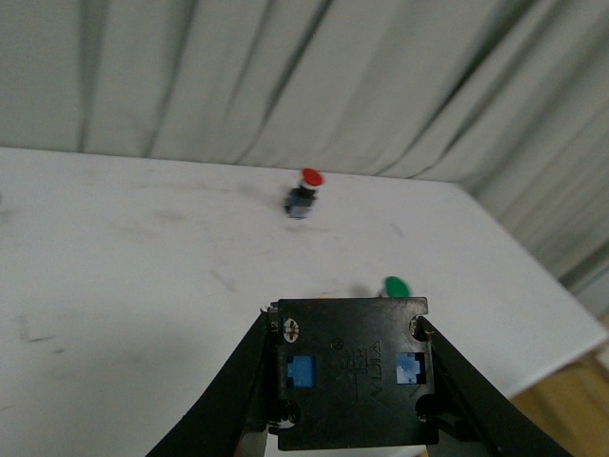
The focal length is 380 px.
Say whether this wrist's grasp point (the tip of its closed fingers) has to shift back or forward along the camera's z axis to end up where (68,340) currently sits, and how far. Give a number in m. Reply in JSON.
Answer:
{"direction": "forward", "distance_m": 0.226}

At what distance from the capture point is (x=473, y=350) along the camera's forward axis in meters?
0.550

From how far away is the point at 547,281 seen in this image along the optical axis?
2.708ft

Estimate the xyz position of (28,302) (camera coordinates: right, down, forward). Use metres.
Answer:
(-0.248, 0.061, 0.337)

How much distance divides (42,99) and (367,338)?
1.575 ft

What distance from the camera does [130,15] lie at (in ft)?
1.258

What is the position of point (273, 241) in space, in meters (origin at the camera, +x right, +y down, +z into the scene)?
(-0.044, 0.011, 0.541)

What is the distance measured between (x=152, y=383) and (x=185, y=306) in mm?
90

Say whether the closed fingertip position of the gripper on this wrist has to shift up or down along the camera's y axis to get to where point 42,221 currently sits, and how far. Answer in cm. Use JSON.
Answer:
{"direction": "up", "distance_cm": 3.5}

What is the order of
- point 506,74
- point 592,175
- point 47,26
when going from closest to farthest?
point 47,26 < point 506,74 < point 592,175

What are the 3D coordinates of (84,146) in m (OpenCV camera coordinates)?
(-0.287, -0.114, 0.490)

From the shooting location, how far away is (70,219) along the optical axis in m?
0.421

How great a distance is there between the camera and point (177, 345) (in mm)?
369

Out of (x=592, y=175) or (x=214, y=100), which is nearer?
(x=214, y=100)

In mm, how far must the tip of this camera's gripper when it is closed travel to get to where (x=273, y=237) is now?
448

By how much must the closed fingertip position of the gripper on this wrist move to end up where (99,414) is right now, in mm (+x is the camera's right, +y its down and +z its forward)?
(-172, 122, 197)

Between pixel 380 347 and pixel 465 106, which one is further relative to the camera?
pixel 465 106

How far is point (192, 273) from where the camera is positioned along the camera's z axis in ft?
1.440

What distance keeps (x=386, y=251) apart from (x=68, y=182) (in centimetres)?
47.0

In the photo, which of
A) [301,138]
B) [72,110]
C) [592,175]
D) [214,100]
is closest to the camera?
[72,110]

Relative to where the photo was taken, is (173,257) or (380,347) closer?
(380,347)

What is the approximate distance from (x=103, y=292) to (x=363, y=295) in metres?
0.327

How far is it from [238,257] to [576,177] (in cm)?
97.1

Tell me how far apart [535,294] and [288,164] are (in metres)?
0.555

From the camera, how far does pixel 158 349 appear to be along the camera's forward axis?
356 millimetres

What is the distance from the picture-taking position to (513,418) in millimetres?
66

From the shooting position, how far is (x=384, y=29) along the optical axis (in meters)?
0.523
